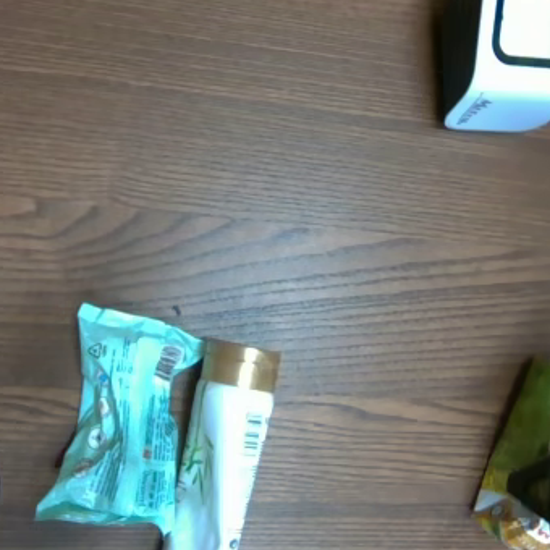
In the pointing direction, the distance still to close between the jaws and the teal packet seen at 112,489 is 5.8 inches.
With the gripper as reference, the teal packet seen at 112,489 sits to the left.
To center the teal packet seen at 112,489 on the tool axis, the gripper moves 3.5 inches to the left and 6.7 inches down.
